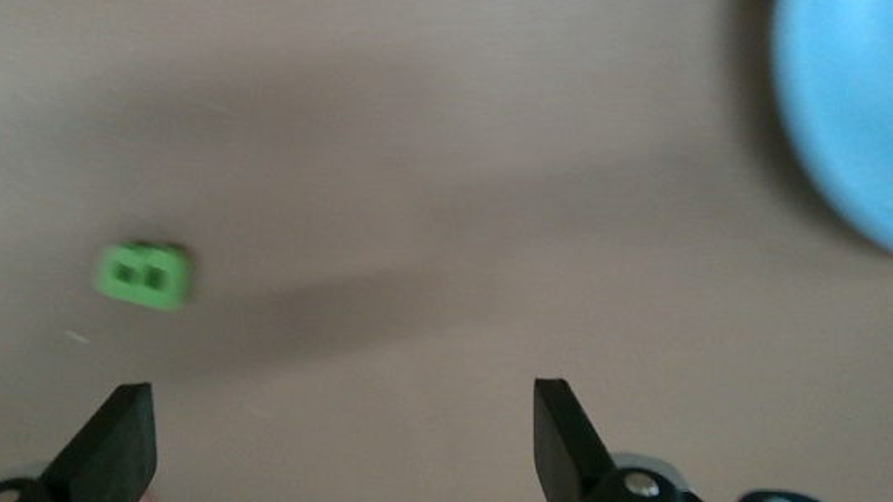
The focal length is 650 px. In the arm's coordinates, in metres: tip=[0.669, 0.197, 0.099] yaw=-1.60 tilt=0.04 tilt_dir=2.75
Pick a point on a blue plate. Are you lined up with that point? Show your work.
Blue plate: at (845, 0)
Where the gripper would land: (361, 262)
Gap right in the picture ≈ 0.186 m
Gap up in the picture ≈ 0.103 m
Picture right, in the arm's axes = (cos(yaw), sin(yaw)) = (cos(-1.60), sin(-1.60)) = (-0.029, -1.000)
Picture up, in the arm's axes = (-sin(yaw), cos(yaw)) = (1.000, -0.029)
Move = gap right · picture right + gap up · picture up = 0.186 · (-0.029, -1.000) + 0.103 · (1.000, -0.029) = (0.098, -0.189) m
Target = tip + move = (0.669, 0.197) + (0.098, -0.189) = (0.767, 0.008) m
Distance to move = √(0.098² + (-0.189)²) = 0.213 m
Lined up (within 0.02 m)? 0.213 ≥ 0.02, so no
